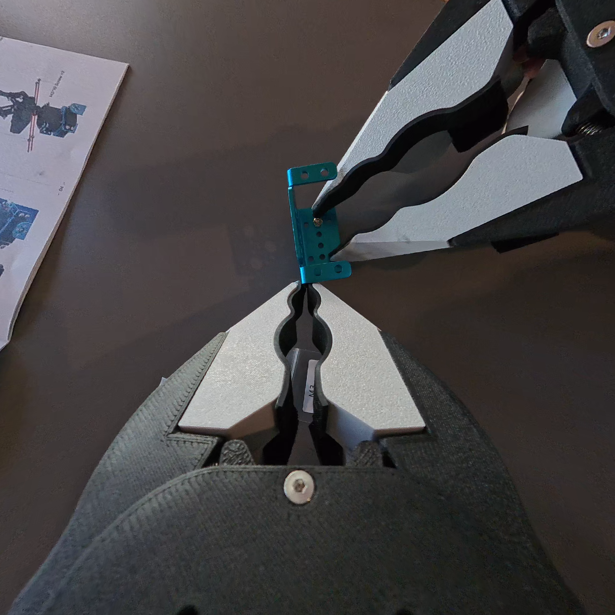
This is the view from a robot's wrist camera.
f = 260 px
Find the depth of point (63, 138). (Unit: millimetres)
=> Roughly 183 millimetres.
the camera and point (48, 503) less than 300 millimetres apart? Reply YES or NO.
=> YES
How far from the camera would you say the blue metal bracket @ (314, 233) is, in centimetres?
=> Around 15.6 centimetres.
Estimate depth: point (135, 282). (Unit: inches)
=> Roughly 6.5 inches.
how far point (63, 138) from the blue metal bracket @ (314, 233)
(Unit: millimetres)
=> It comes to 194 millimetres.
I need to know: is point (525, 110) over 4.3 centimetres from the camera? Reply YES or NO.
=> YES
